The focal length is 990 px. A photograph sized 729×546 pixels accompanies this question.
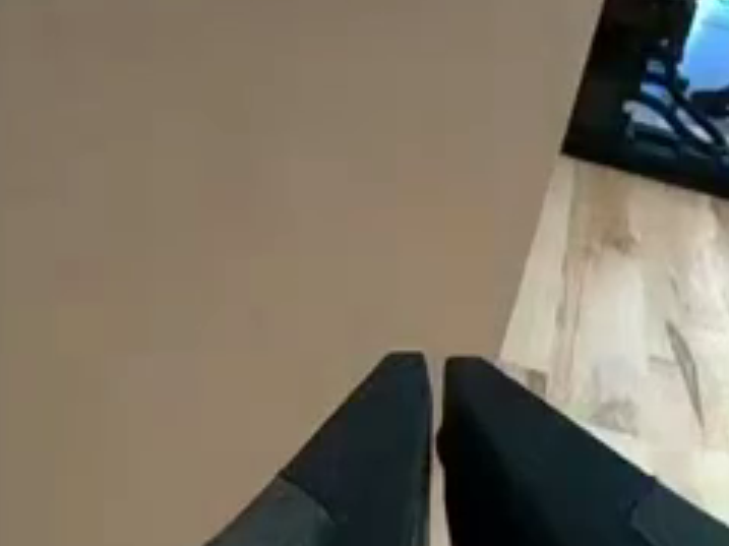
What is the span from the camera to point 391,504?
0.233ft

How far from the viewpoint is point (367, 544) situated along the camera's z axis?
0.07 metres

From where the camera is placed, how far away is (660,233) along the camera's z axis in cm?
60.5

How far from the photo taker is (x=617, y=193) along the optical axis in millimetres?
657

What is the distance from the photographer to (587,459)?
0.262ft

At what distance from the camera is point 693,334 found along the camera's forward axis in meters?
0.49

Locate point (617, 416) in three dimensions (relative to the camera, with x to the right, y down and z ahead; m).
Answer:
(0.105, 0.059, 0.414)

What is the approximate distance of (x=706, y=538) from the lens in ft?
0.22

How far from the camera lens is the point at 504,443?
0.08m

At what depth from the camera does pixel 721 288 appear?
21.77 inches

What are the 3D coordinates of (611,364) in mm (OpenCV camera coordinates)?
(111, 41, 450)
